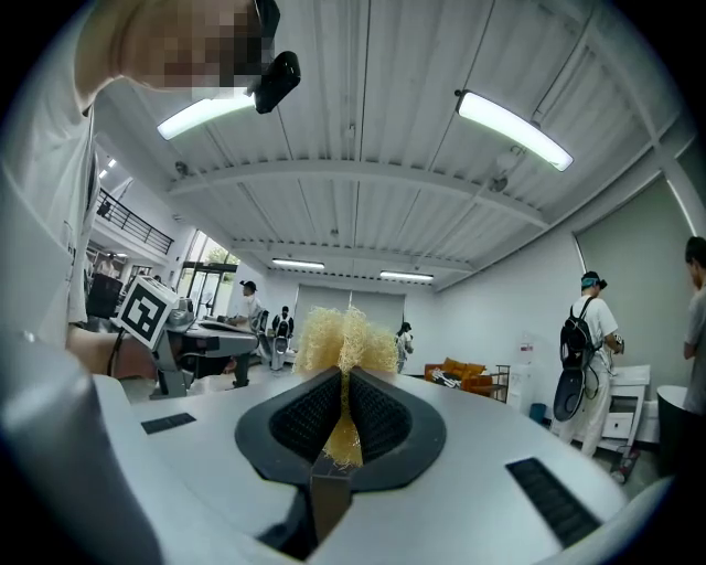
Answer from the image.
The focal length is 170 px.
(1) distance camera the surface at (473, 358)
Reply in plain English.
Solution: It's 301 centimetres away.
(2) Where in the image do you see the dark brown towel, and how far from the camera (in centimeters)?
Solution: I can't find the dark brown towel in this picture.
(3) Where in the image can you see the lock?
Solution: I can't tell, because I don't see any lock.
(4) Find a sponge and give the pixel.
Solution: (343, 340)
